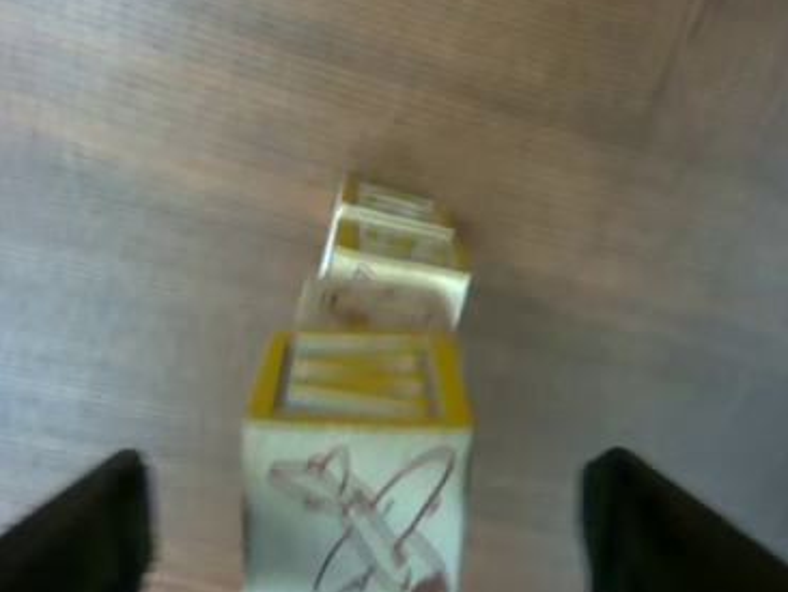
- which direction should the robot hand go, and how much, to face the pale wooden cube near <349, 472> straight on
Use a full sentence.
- The alignment correction needed for the pale wooden cube near <349, 472> in the tool frame is 0.3 cm to the left and 0.5 cm up.
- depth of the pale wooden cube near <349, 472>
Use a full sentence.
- Along the camera's viewing axis, the pale wooden cube near <349, 472> is 9.1 cm out.
